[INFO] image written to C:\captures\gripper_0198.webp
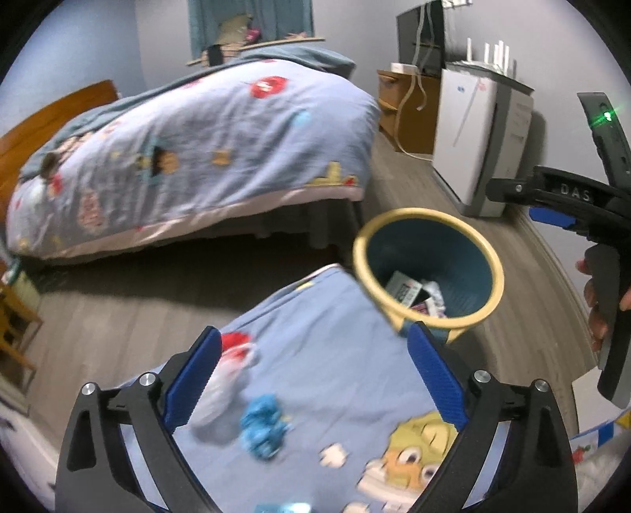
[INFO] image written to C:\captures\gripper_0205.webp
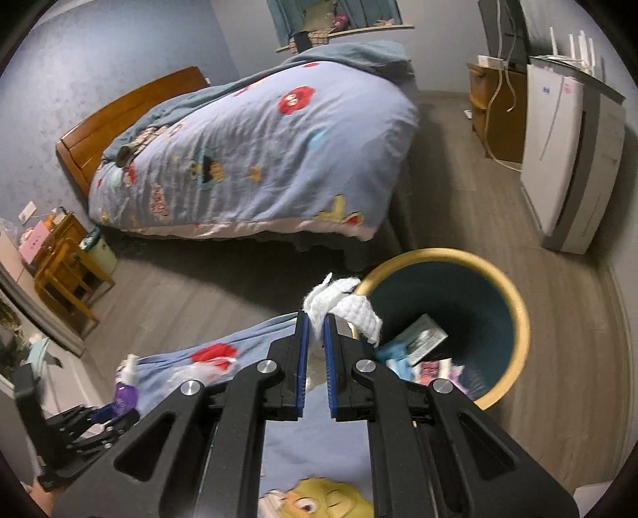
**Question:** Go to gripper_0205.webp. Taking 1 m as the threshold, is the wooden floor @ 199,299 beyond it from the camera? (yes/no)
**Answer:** No.

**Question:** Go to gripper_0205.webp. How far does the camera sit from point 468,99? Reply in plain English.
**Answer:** Point 468,99 lies at roughly 1.817 m from the camera.

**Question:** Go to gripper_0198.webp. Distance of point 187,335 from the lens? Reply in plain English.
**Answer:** The distance between the camera and point 187,335 comes out to 0.567 m.

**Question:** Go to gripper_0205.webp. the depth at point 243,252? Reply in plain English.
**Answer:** The range from the camera to point 243,252 is 0.901 m.

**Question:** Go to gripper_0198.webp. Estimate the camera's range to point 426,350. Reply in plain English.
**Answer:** Point 426,350 appears at a camera distance of 0.092 m.

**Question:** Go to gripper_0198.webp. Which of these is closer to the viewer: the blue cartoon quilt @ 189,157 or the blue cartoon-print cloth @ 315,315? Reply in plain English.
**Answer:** The blue cartoon quilt @ 189,157 and the blue cartoon-print cloth @ 315,315 differ in depth, and the closer of them is the blue cartoon-print cloth.

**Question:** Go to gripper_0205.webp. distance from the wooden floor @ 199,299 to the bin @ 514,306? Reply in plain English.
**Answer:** The real-world distance between the wooden floor @ 199,299 and the bin @ 514,306 is approximately 0.893 m.

